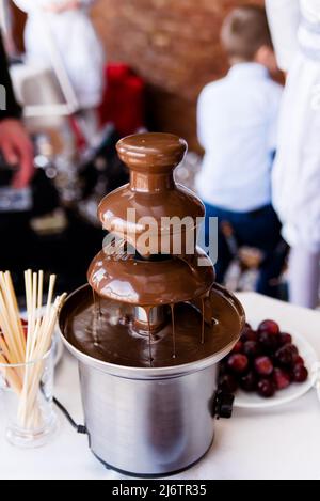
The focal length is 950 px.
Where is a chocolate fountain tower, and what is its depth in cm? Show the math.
Pixel: (150, 319)
Opposite edges: (150, 473), (154, 134)
Apparent span = √((154 - 150)² + (473 - 134)²) = 339 px
Physical span ≈ 37.9 cm
Depth = focal length · physical span / apparent span = 950 · 37.9 / 339 = 106.2 cm
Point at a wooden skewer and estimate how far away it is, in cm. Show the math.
Pixel: (16, 310)
Opposite edges: (6, 271), (24, 354)
Apparent span = √((24 - 6)² + (354 - 271)²) = 85 px
Physical span ≈ 9.8 cm
Depth = focal length · physical span / apparent span = 950 · 9.8 / 85 = 109.5 cm
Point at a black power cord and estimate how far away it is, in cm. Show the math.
Pixel: (69, 419)
Opposite edges: (53, 397), (84, 434)
Apparent span = √((84 - 53)² + (434 - 397)²) = 48 px
Physical span ≈ 5.7 cm
Depth = focal length · physical span / apparent span = 950 · 5.7 / 48 = 112.8 cm
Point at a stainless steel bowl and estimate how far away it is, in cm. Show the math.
Pixel: (149, 407)
Opposite edges: (81, 392), (226, 416)
Apparent span = √((226 - 81)² + (416 - 392)²) = 147 px
Physical span ≈ 16.6 cm
Depth = focal length · physical span / apparent span = 950 · 16.6 / 147 = 107.3 cm
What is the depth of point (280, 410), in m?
1.21
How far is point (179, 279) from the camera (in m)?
1.03
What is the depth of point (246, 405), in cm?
119.8
